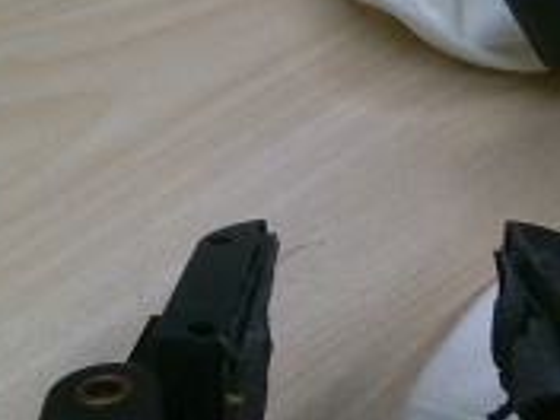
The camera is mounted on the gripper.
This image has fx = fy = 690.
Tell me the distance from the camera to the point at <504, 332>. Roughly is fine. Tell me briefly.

The point at <504, 332> sits about 88 millimeters away.

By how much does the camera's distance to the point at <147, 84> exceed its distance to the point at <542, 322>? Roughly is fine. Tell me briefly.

My estimate is 89 millimeters.

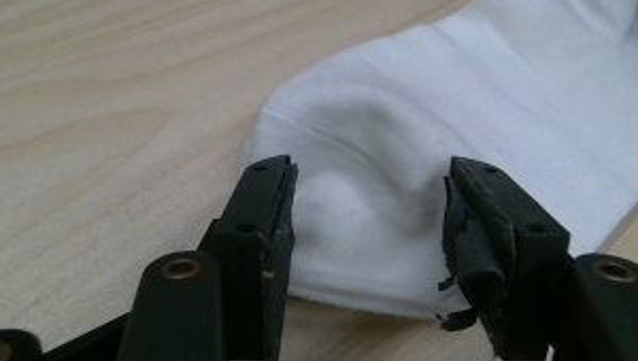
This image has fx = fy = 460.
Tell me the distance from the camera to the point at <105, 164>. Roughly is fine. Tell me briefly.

The point at <105, 164> sits about 119 millimeters away.

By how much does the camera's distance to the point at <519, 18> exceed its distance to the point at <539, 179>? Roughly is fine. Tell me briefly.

My estimate is 39 millimeters.

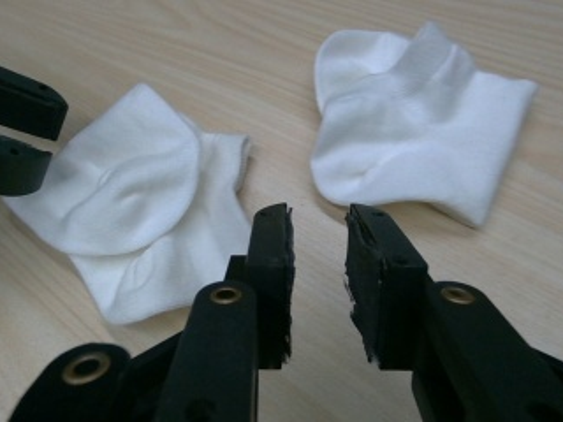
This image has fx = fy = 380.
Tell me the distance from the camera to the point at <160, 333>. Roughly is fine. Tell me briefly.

The point at <160, 333> sits about 139 millimeters away.

